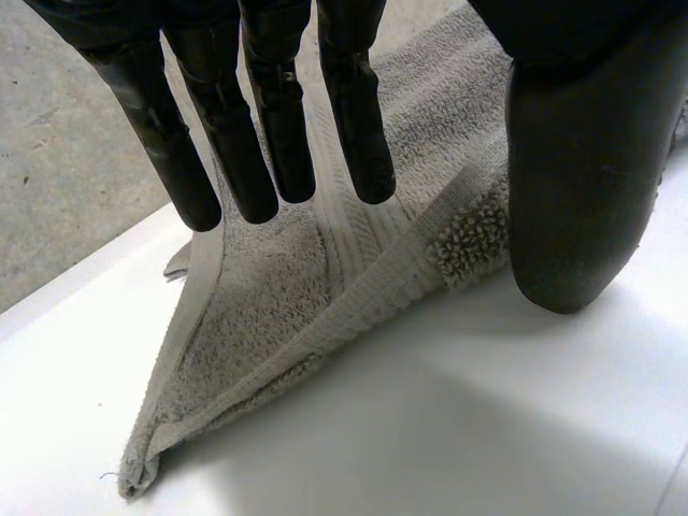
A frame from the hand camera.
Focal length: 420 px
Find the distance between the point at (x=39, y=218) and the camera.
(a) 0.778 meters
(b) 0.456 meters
(b)

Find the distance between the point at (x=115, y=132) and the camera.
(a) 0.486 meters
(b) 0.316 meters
(a)

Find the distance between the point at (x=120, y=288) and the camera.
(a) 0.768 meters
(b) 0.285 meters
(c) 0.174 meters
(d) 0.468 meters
(b)

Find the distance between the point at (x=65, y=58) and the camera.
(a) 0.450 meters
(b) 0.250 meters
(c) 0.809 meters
(a)

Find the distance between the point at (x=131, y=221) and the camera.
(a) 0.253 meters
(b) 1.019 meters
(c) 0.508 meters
(c)

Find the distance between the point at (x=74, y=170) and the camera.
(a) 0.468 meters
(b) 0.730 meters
(a)

